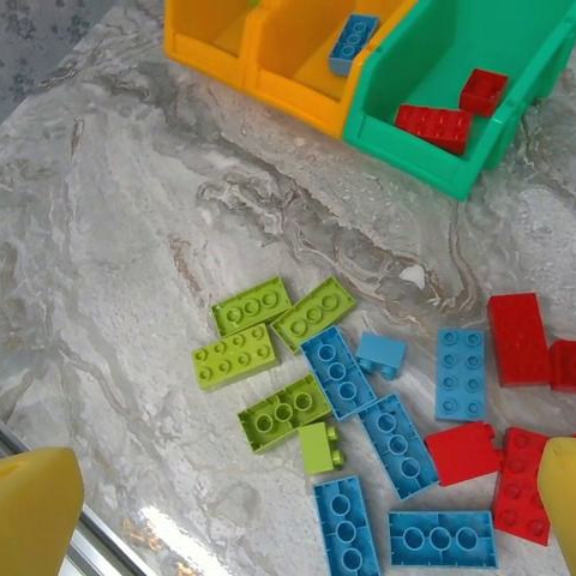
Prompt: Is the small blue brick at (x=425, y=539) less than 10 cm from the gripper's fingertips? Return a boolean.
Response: False

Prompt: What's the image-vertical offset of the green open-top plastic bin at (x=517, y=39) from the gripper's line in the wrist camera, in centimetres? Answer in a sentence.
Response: In the end effector frame, the vertical misalignment between the approach axis and the green open-top plastic bin is 9.6 cm up.

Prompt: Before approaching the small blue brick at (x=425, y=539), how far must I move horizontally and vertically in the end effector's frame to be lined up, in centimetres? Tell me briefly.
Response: You'd move 7.5 cm right and 19.5 cm down.

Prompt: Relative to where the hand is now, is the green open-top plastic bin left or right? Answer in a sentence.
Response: The side of the gripper that the green open-top plastic bin is on is the right.

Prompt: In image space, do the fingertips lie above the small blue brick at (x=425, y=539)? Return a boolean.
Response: True.

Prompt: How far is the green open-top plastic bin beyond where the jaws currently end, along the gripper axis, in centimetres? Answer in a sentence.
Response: To be level with the green open-top plastic bin, the gripper must still advance 39.1 cm.

